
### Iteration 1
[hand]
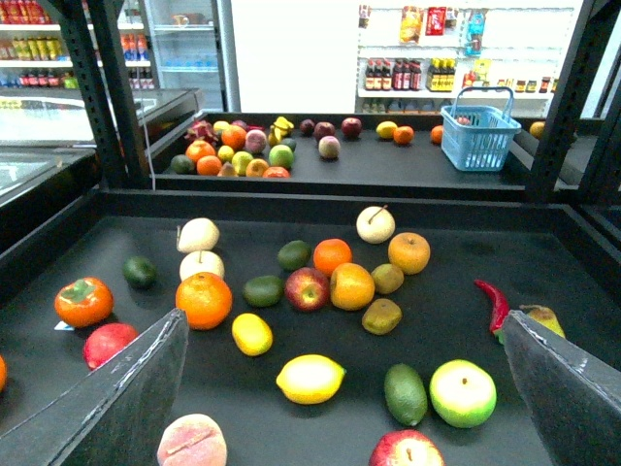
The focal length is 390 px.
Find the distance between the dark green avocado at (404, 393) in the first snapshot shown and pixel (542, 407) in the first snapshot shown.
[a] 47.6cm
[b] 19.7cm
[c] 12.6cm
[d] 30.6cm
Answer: a
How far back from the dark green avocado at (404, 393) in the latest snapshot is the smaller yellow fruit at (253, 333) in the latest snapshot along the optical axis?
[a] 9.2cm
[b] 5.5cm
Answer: a

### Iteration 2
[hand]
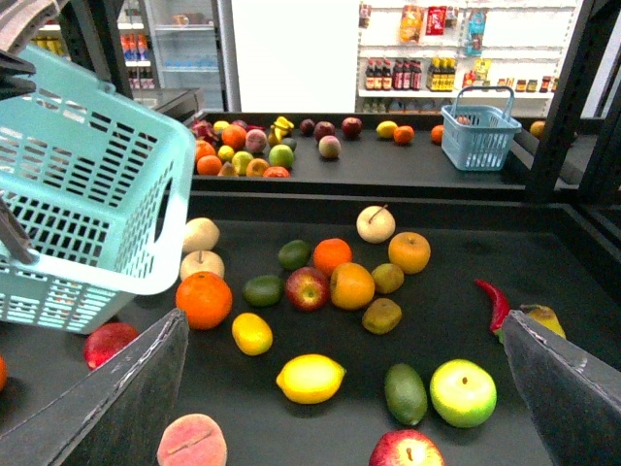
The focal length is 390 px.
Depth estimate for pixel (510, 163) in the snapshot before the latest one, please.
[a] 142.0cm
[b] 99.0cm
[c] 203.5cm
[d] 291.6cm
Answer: a
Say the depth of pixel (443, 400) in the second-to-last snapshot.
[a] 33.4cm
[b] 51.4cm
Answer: b
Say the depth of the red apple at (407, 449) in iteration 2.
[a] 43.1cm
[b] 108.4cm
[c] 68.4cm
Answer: a
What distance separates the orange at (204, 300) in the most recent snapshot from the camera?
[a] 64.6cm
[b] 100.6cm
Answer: a
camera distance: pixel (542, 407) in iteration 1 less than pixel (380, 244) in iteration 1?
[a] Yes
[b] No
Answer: a
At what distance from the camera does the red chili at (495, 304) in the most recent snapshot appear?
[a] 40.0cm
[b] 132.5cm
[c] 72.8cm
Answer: c
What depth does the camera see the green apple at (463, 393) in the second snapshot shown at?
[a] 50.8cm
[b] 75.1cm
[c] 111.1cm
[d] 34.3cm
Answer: a
